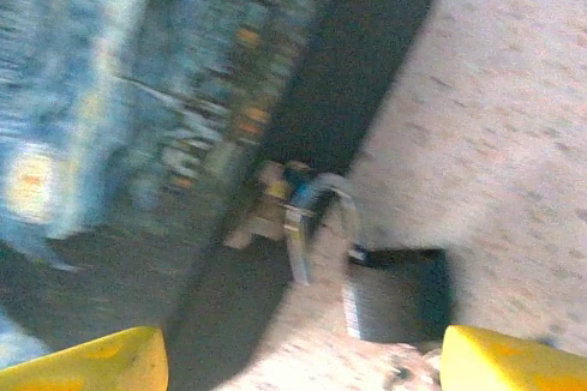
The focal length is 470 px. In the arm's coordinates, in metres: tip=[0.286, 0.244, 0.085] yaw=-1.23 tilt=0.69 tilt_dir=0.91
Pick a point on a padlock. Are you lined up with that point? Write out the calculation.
Padlock: pixel (396, 294)
Where the gripper would land if lowered straight down: (378, 305)
Gap right in the image ≈ 0.005 m
Gap up in the image ≈ 0.003 m
Image right, in the arm's axes = (cos(yaw), sin(yaw)) = (cos(-1.23), sin(-1.23)) = (0.334, -0.942)
Image up, in the arm's axes = (-sin(yaw), cos(yaw)) = (0.942, 0.334)
Move = gap right × image right + gap up × image up = 0.005 × (0.334, -0.942) + 0.003 × (0.942, 0.334) = (0.004, -0.004) m
Target = tip + move = (0.286, 0.244) + (0.004, -0.004) = (0.290, 0.240) m
Length of the move = √(0.004² + (-0.004)²) = 0.006 m
Lined up (within 0.02 m)? 0.006 < 0.02, so yes
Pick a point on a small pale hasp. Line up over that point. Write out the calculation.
Small pale hasp: pixel (264, 214)
Where the gripper would land if lowered straight down: (378, 305)
Gap right in the image ≈ -0.020 m
Gap up in the image ≈ 0.028 m
Image right, in the arm's axes = (cos(yaw), sin(yaw)) = (cos(-1.23), sin(-1.23)) = (0.334, -0.942)
Image up, in the arm's axes = (-sin(yaw), cos(yaw)) = (0.942, 0.334)
Move = gap right × image right + gap up × image up = -0.020 × (0.334, -0.942) + 0.028 × (0.942, 0.334) = (0.020, 0.028) m
Target = tip + move = (0.286, 0.244) + (0.020, 0.028) = (0.306, 0.272) m
Length of the move = √(0.020² + 0.028²) = 0.034 m
Lined up before the move (within 0.02 m)? 0.034 ≥ 0.02, so no
